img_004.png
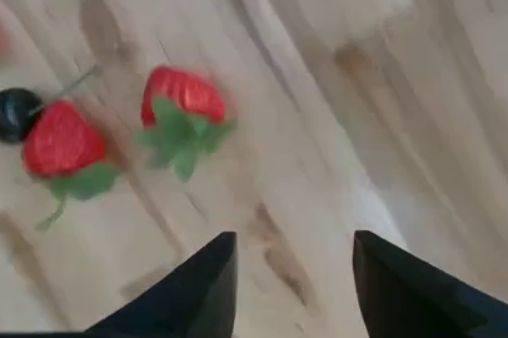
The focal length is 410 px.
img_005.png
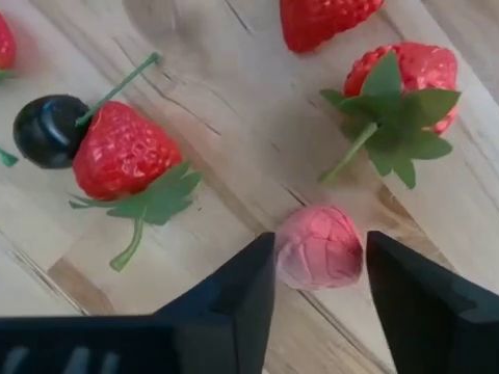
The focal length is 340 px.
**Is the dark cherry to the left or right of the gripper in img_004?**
Left.

